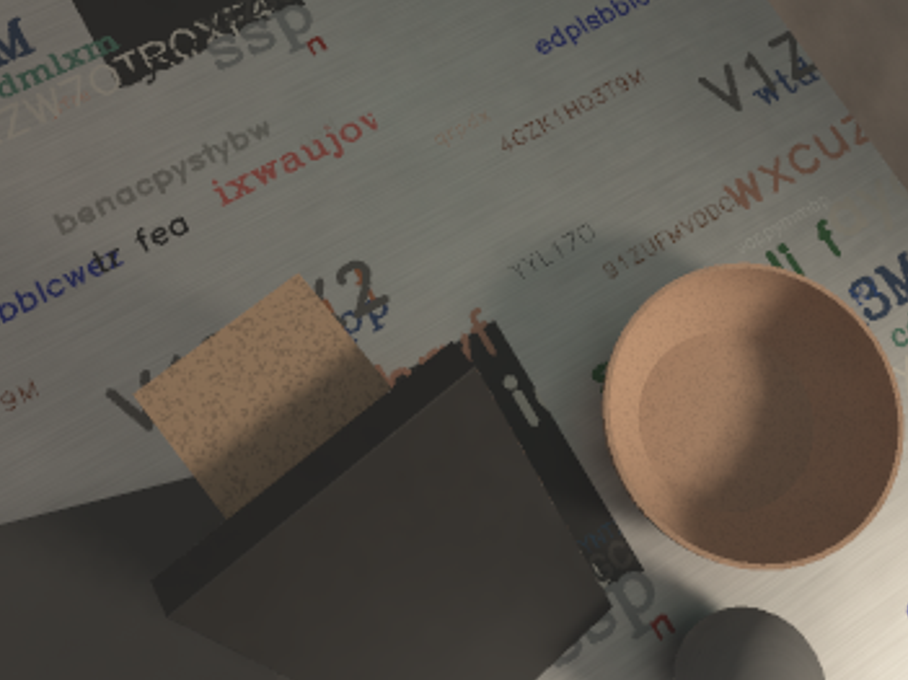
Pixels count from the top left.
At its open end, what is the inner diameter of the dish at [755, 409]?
about 13.9 centimeters
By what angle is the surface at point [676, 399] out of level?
about 0°
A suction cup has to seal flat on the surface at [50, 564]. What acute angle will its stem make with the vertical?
about 0°
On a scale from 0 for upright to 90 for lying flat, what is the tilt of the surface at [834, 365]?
about 35°
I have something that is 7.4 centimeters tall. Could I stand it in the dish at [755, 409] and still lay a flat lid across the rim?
no
